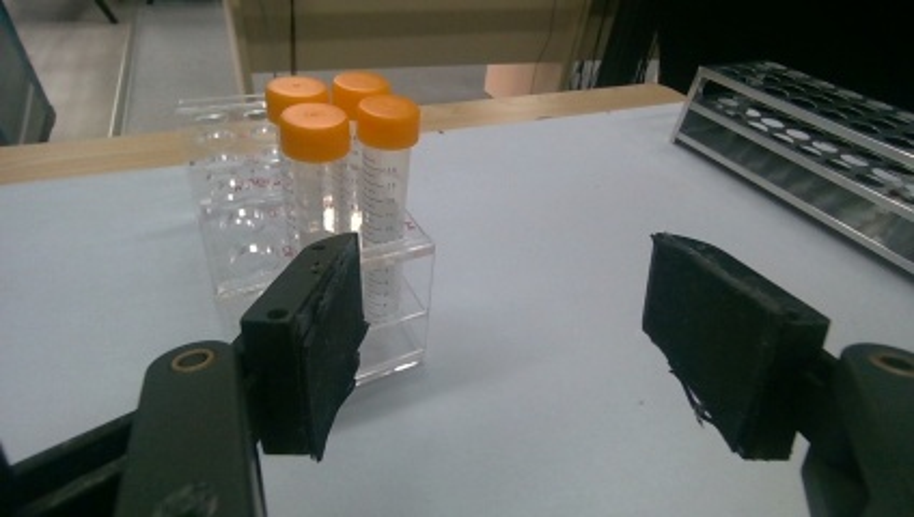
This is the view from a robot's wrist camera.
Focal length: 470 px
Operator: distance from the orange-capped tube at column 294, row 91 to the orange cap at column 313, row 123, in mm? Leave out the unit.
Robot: 26
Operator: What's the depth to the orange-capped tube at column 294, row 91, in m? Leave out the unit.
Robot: 0.156
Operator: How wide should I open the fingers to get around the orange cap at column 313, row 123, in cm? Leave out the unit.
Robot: 2.0
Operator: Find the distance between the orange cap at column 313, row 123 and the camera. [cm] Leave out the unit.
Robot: 13.9
